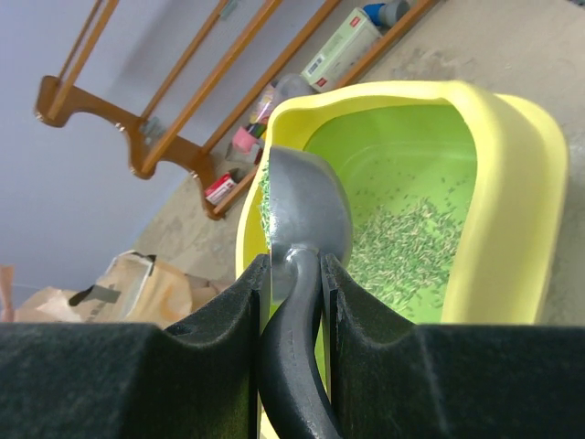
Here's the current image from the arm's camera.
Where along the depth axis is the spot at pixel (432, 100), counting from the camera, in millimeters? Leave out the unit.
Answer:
250
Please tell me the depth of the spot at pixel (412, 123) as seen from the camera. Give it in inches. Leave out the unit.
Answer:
14.7
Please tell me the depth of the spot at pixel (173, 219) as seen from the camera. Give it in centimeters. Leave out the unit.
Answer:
79.5
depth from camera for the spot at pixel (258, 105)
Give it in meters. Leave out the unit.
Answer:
0.586
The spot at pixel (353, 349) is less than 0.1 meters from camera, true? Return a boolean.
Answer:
True
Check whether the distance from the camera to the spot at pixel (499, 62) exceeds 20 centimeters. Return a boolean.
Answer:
True
